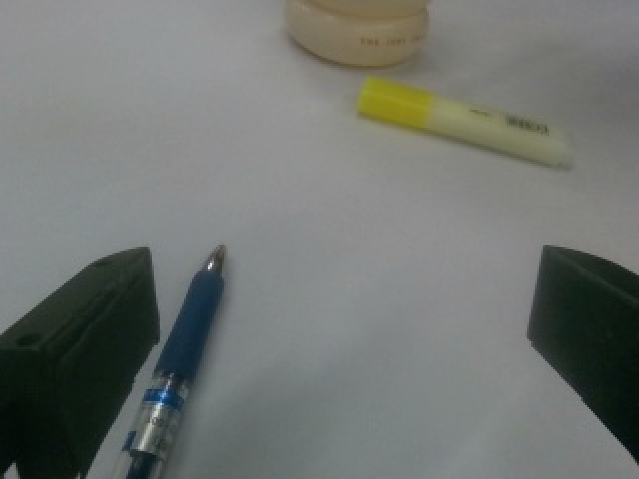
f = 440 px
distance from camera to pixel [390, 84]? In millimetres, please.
251mm

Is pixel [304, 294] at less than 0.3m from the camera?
yes

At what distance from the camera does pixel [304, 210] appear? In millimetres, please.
195mm

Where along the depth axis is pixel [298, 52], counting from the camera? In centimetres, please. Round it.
30cm

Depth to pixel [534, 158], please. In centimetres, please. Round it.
24cm

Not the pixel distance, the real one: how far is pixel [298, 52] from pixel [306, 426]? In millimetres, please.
250mm

